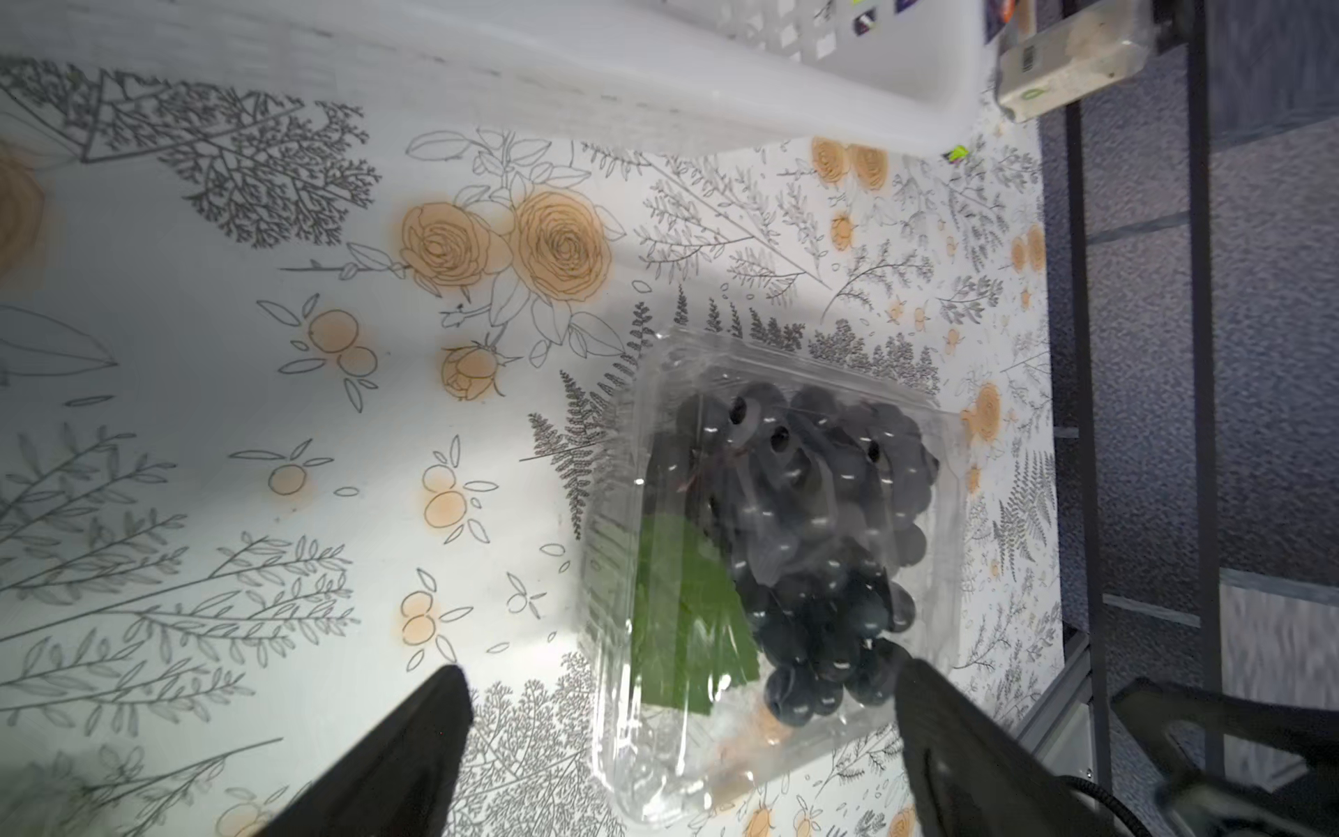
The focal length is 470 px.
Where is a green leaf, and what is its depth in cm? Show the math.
Location: (694, 646)
Edges: (695, 527), (695, 712)
Apparent size = 712 - 527 = 185 px
Real size ≈ 5.6 cm
Depth = focal length * real size / apparent size = 470 * 5.6 / 185 = 14.2 cm
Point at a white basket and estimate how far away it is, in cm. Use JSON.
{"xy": [685, 77], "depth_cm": 8.5}
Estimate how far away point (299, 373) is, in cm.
13.6
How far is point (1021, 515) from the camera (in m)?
0.418
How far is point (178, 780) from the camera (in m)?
0.122
